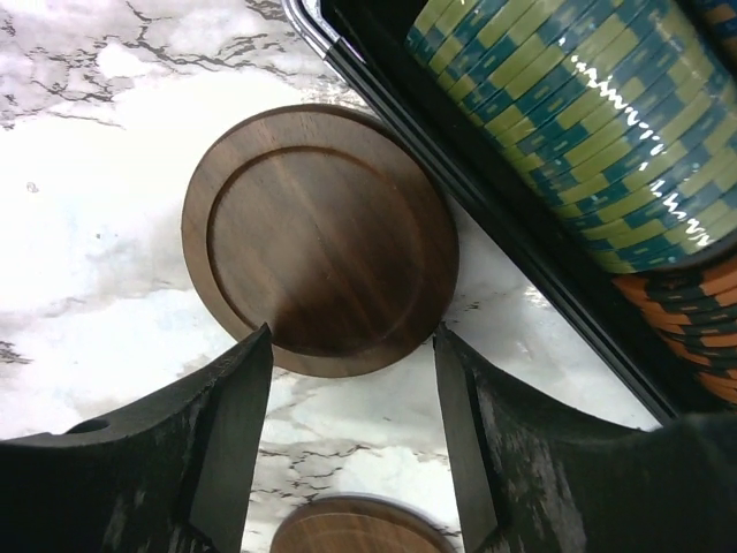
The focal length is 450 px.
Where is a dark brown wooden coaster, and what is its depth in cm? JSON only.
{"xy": [318, 233], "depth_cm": 14.0}
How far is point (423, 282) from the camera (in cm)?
13.9
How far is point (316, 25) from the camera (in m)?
0.090
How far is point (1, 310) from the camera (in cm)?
18.4
